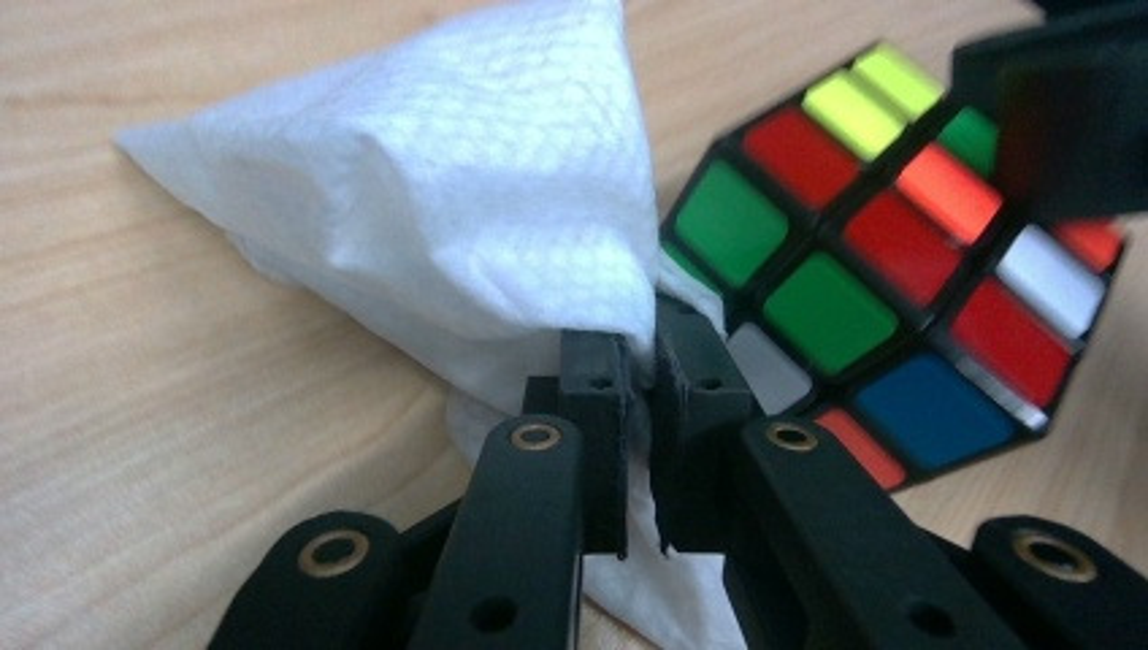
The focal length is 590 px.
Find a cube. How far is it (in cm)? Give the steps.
Location: (824, 312)
Endpoints: (721, 138), (1052, 413)
Size in the image = √((1052 − 721)² + (413 − 138)²) = 430 px
Physical size ≈ 6.3 cm
Depth = focal length × physical size / size in the image = 590 × 6.3 / 430 = 8.6 cm
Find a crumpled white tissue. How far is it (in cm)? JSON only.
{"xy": [448, 204], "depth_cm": 7.0}
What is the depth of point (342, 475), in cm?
9.9
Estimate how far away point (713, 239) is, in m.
0.101
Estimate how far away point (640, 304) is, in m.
0.085
